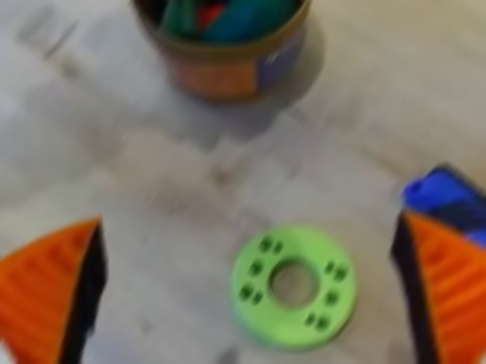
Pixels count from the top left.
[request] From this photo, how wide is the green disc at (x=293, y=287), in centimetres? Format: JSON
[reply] {"estimate_cm": 9}
